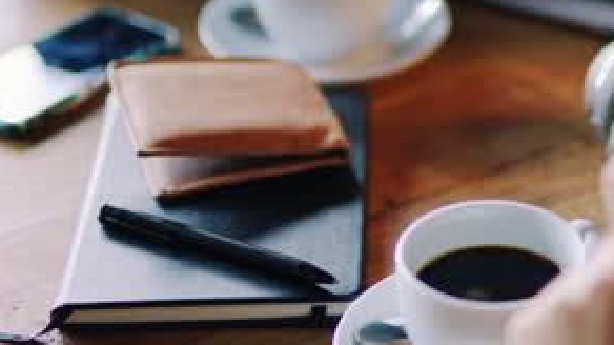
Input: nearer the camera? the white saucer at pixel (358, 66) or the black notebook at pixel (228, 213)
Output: the black notebook
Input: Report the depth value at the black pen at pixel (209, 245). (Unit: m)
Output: roughly 0.751 meters
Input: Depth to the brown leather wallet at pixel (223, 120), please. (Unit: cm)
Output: roughly 80.3 centimeters
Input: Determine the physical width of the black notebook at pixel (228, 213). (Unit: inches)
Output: roughly 5.6 inches
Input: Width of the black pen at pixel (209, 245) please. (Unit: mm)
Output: roughly 10 millimeters
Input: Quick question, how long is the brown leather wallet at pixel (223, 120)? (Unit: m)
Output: roughly 0.112 meters
